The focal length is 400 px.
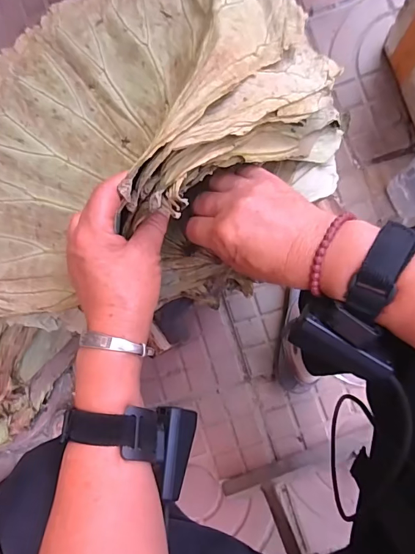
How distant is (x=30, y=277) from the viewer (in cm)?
37.8

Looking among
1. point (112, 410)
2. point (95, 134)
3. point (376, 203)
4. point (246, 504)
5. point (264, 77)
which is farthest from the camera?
point (376, 203)

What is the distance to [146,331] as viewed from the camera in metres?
0.290

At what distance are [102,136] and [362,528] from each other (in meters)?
0.440

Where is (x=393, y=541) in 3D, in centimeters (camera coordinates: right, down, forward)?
(14.4, 20.6, 31.2)

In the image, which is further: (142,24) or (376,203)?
(376,203)

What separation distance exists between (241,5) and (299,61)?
7.2 cm

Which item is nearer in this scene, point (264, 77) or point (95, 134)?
point (264, 77)

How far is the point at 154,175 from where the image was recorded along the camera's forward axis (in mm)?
287

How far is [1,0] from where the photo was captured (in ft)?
2.830

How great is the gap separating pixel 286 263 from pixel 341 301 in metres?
0.046

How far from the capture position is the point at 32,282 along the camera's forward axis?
37.5 centimetres

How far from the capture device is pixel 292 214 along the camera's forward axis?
0.309m

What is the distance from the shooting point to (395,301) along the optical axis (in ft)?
0.884

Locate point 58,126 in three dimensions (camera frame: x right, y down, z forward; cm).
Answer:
(-14.9, -14.7, 39.8)

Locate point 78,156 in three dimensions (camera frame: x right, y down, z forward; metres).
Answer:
(-0.128, -0.117, 0.395)

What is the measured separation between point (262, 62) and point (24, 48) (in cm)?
25.6

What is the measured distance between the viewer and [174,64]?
39.6 cm

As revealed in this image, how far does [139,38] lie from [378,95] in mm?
559

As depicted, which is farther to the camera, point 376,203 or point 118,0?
point 376,203

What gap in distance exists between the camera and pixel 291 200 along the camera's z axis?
316 millimetres

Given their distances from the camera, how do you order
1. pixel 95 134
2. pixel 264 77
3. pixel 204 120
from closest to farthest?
pixel 204 120, pixel 264 77, pixel 95 134

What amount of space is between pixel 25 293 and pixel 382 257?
1.001 ft
